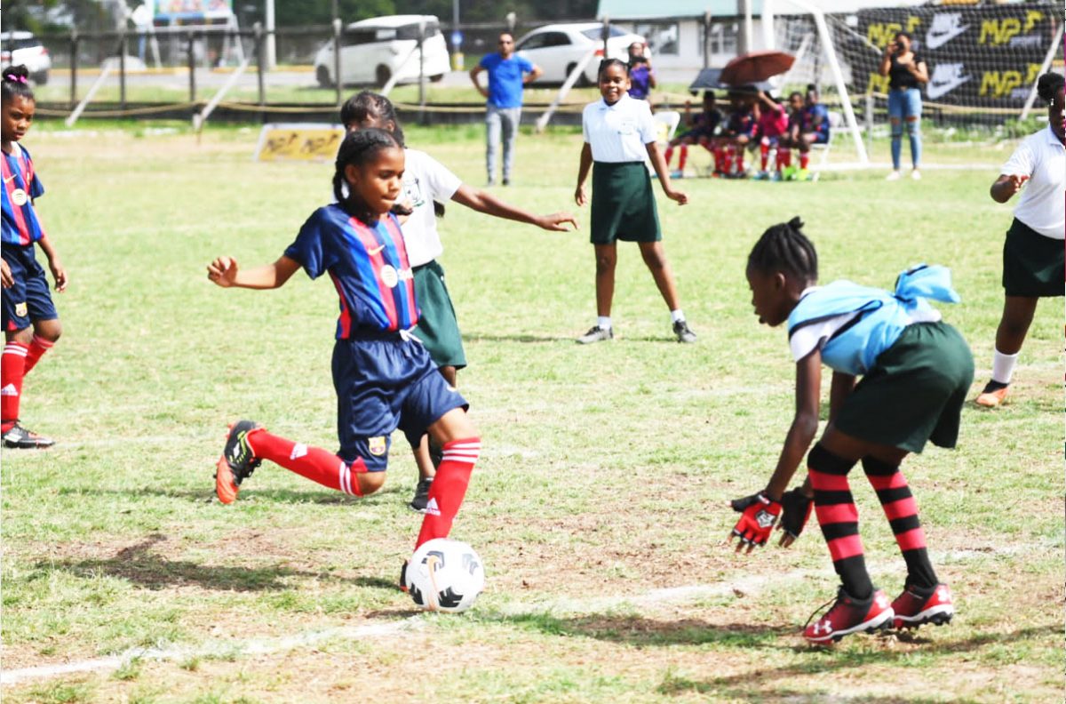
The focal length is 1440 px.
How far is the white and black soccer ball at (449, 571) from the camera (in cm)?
505.5
